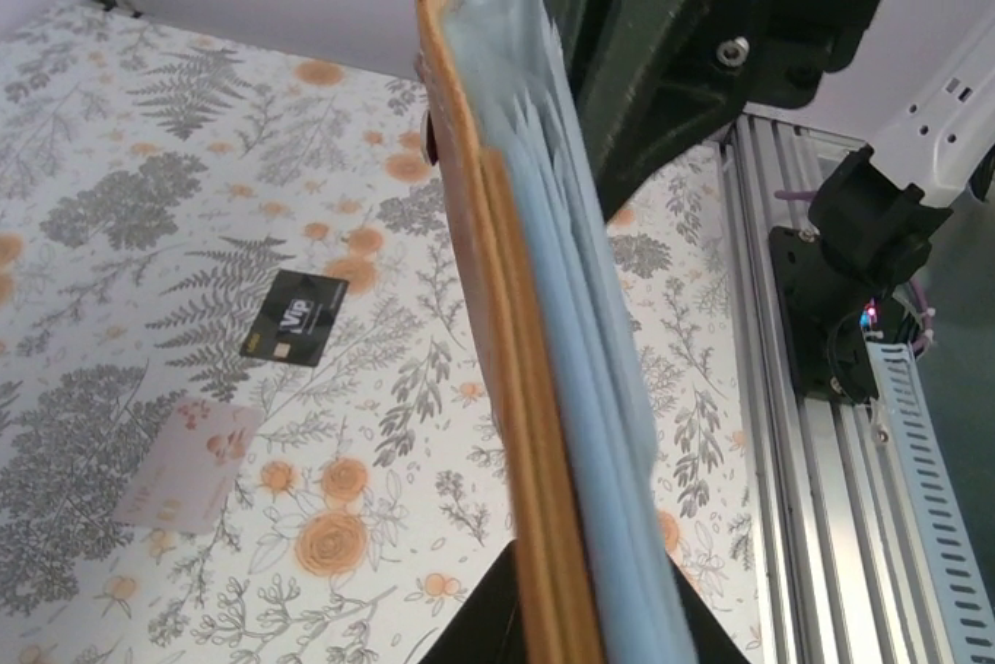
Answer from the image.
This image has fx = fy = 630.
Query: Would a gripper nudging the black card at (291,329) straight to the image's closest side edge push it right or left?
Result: left
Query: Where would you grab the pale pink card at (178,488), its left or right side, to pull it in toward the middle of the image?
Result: right
